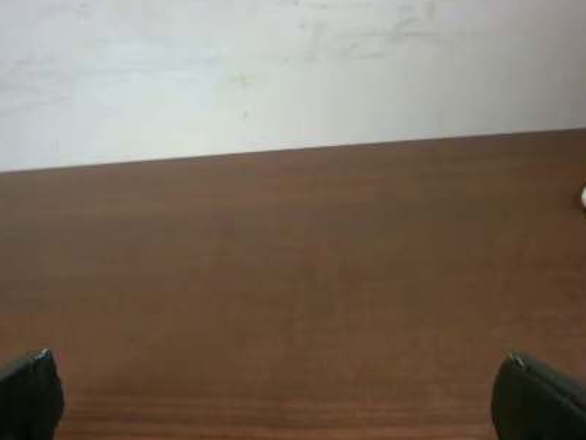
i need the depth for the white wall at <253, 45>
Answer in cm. 55.7
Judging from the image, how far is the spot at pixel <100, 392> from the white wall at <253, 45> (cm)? 41.7
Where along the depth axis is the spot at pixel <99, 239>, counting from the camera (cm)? 46.9
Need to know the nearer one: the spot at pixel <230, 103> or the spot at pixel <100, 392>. spot at pixel <100, 392>
